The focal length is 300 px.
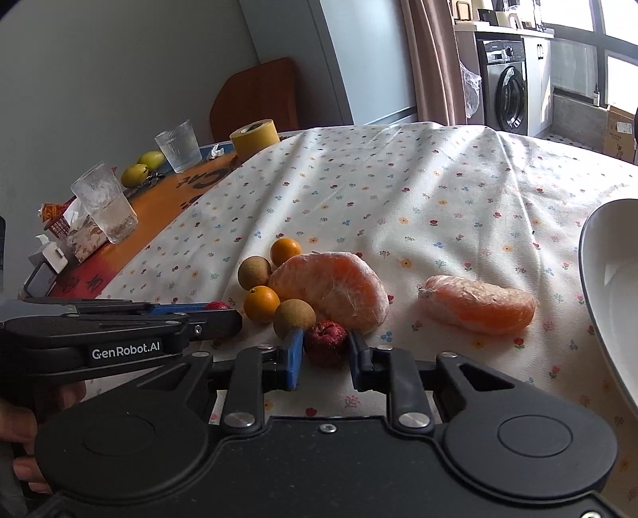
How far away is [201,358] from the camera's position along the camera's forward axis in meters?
0.09

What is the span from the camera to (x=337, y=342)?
0.14m

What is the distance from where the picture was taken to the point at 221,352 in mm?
188

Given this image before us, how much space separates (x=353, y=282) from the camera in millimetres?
186

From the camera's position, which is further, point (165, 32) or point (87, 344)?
point (165, 32)

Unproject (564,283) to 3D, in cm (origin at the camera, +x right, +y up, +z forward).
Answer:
(16.2, -1.3, 15.6)

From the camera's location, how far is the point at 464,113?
104.7cm

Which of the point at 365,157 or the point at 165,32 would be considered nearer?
the point at 365,157

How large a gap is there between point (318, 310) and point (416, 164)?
203mm

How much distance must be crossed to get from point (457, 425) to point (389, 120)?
1.10 meters

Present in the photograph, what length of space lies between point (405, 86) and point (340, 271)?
104.2cm

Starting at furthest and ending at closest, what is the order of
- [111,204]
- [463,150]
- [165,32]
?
[165,32]
[111,204]
[463,150]

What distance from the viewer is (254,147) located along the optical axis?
1.507 feet

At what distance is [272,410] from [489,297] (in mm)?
137

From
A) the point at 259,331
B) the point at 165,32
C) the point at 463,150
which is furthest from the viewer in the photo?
the point at 165,32

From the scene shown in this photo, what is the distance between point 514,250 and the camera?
190mm

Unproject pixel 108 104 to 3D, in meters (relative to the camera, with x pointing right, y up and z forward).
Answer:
(-0.870, 0.631, 0.809)

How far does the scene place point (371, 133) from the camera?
0.43m

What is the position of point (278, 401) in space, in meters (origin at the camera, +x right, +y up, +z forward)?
(-0.028, -0.079, 0.155)

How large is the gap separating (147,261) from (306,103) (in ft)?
3.01

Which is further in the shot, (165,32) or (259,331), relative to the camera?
(165,32)

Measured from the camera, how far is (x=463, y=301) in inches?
5.90

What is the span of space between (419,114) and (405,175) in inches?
36.29
